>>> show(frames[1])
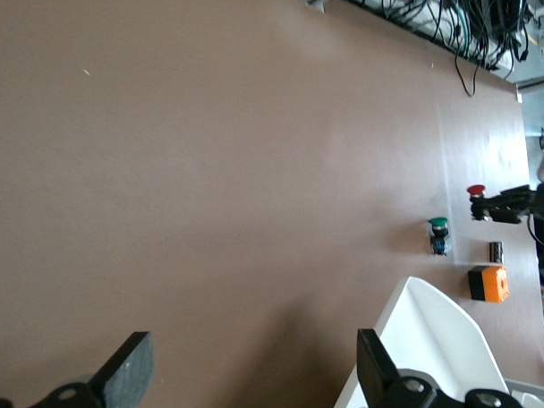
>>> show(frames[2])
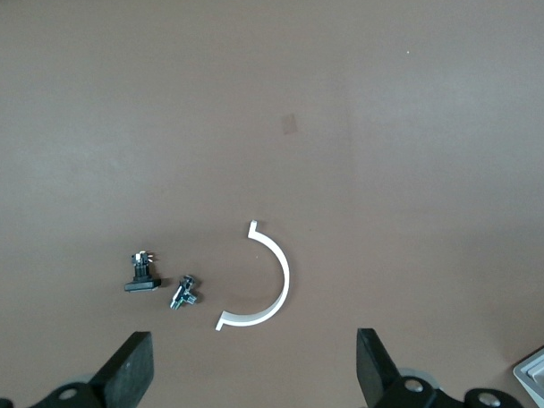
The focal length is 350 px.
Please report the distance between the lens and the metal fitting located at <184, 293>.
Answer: about 58.4 cm
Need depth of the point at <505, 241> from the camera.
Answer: about 55.5 cm
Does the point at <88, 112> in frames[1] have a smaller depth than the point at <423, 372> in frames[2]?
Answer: yes
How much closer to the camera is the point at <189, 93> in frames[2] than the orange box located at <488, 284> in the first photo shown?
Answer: 26.2 cm
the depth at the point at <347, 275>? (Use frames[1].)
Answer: about 54.6 cm
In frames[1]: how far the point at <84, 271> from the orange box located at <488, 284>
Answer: about 86.8 cm
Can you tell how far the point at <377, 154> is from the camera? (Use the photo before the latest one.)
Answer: about 62.9 cm
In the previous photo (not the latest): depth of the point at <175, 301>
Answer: about 36.2 cm
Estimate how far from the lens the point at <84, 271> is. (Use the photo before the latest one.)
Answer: about 30.9 cm
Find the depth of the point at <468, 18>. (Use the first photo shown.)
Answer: about 89.0 cm
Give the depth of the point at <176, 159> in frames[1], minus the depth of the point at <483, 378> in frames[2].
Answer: -20.8 cm
